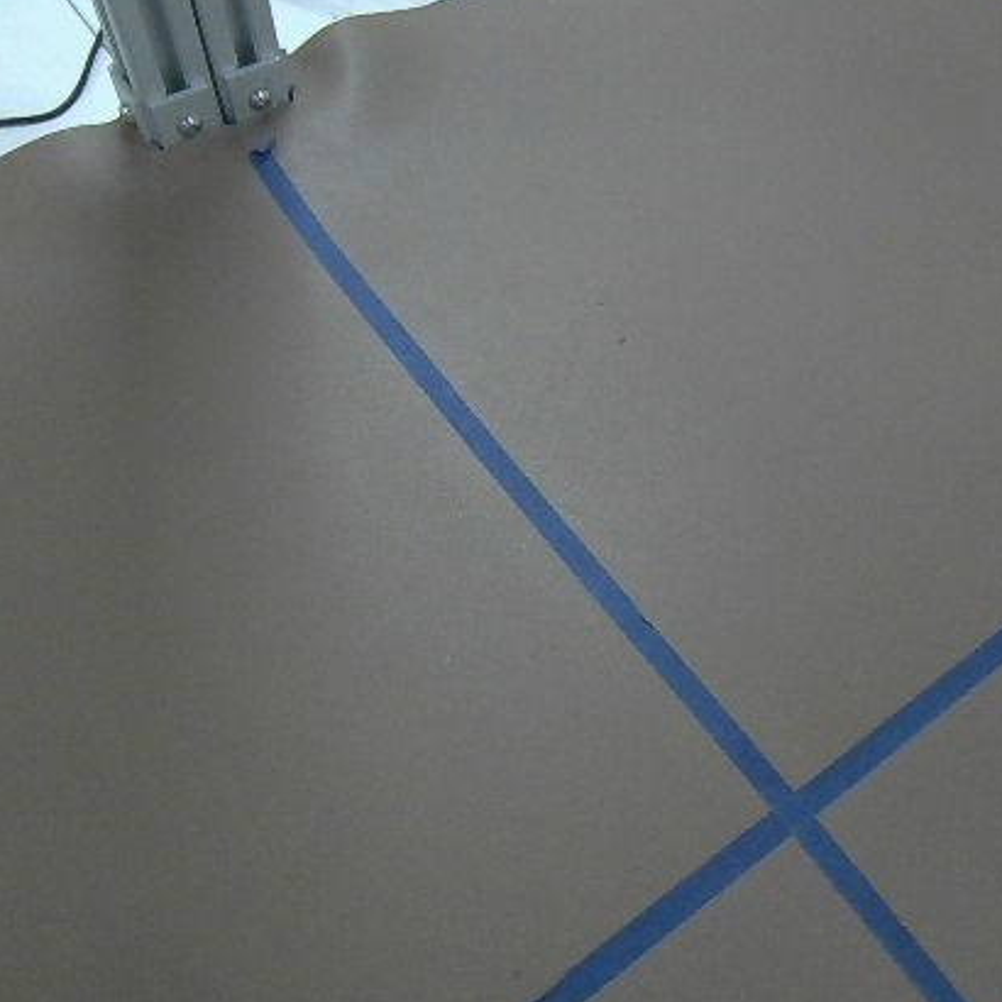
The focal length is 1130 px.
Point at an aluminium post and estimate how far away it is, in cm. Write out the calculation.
Pixel: (186, 32)
Edge pixels: (107, 42), (268, 0)
Size in pixels = √((268 − 107)² + (42 − 0)²) = 166 px
Physical size ≈ 6.5 cm
Distance from the camera = focal length × physical size / size in pixels = 1130 × 6.5 / 166 = 44.2 cm
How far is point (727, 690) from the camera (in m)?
0.39
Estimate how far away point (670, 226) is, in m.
0.49
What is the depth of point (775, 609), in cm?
40.4
